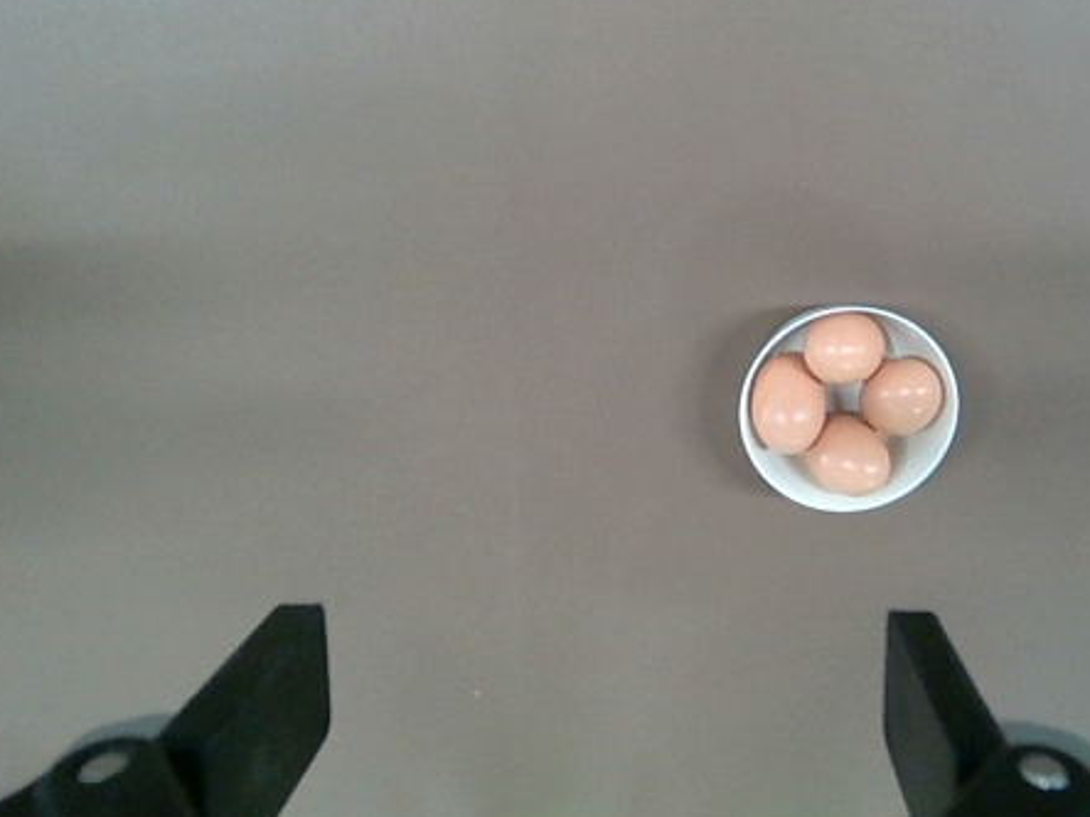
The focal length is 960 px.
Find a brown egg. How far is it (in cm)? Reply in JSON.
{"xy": [904, 392], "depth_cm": 50.9}
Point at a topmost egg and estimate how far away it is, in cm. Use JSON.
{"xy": [845, 343], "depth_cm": 50.5}
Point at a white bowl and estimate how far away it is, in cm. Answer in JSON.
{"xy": [914, 454], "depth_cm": 52.9}
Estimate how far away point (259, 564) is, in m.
0.585
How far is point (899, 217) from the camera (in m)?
0.536
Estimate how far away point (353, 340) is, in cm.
55.2
